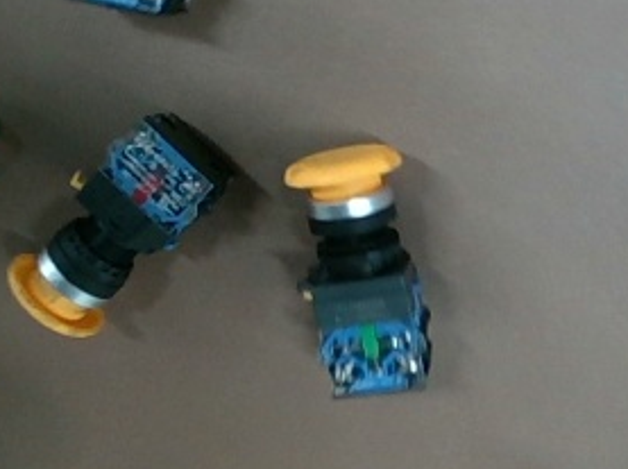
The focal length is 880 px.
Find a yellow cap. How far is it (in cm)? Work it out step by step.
Position in the image: (336, 175)
Endpoints: (290, 186), (400, 159)
Size in the image = √((400 − 290)² + (186 − 159)²) = 113 px
Physical size ≈ 3.7 cm
Depth = focal length × physical size ÷ size in the image = 880 × 3.7 ÷ 113 = 28.8 cm
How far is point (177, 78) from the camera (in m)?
0.312
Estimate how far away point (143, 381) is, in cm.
33.6
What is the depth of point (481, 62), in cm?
29.6
